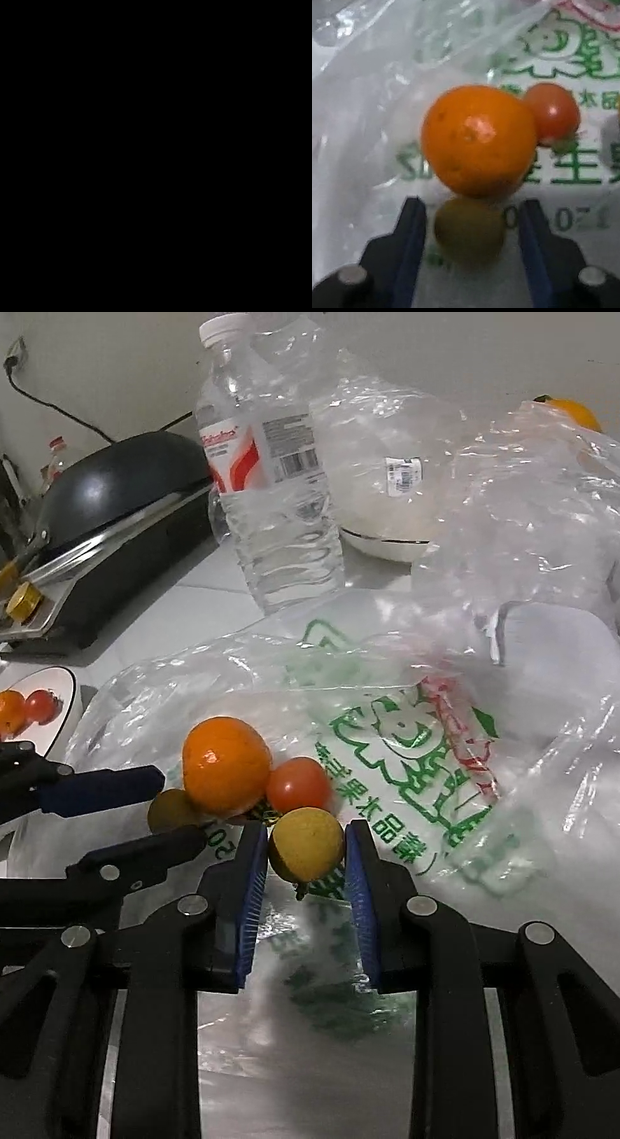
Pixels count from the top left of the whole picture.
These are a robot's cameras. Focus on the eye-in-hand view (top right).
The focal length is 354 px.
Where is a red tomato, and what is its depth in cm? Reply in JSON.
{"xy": [551, 112], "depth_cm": 13.9}
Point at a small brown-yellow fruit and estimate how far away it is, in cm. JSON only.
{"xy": [469, 231], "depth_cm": 11.7}
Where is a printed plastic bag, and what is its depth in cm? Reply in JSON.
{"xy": [565, 27], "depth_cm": 19.5}
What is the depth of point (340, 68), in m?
0.138
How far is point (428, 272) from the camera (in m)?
0.128
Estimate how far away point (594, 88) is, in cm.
17.4
